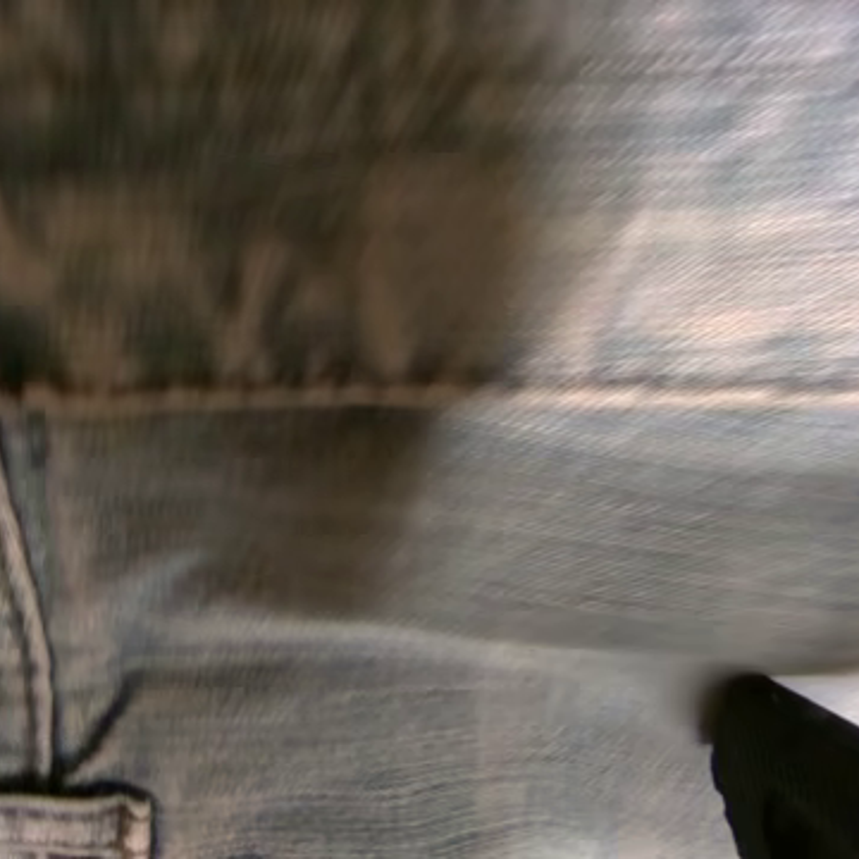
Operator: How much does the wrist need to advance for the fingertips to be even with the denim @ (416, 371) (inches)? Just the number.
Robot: 0.4
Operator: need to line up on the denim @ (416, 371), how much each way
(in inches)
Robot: right: 0.3; up: 1.6
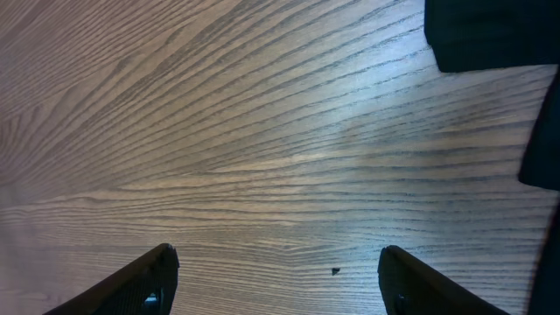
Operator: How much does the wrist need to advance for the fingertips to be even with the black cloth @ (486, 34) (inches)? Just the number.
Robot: 3.3
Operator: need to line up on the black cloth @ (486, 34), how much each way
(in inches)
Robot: right: 4.2; up: 2.7
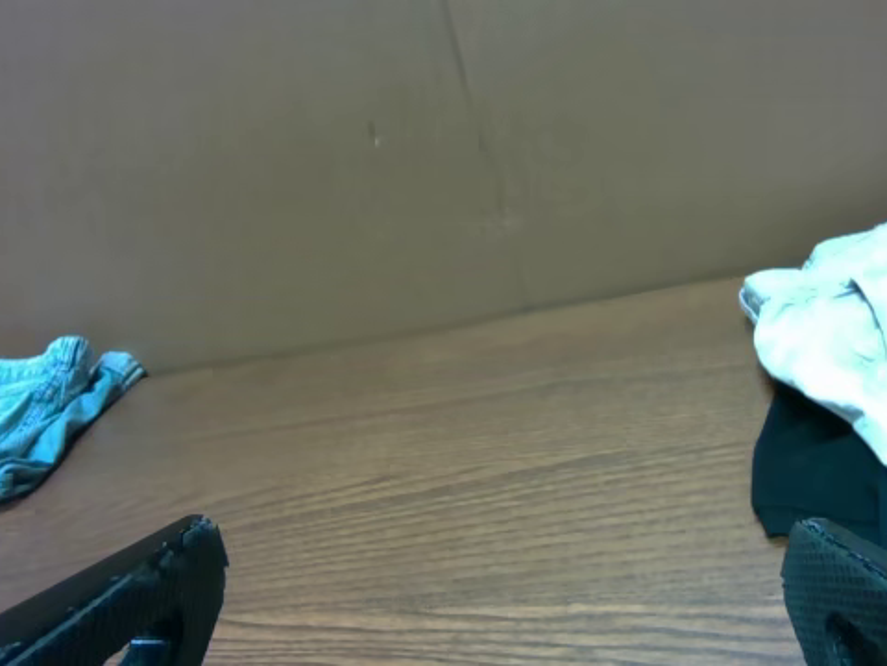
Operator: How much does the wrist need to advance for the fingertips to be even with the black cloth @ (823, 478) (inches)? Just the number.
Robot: 7.3
